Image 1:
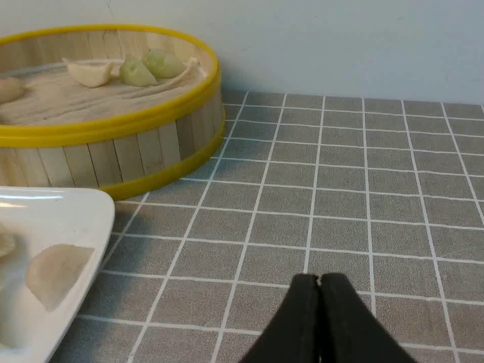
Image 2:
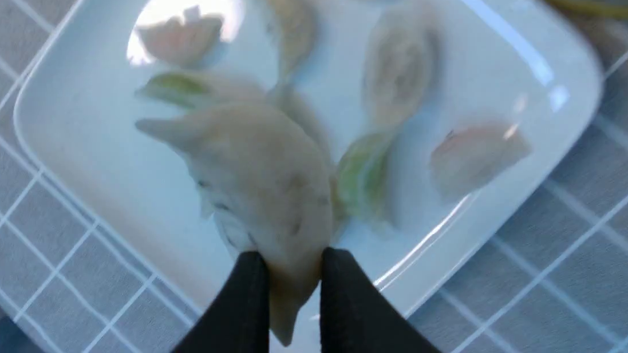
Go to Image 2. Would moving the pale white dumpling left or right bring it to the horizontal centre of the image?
left
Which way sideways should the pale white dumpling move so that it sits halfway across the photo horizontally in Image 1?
right
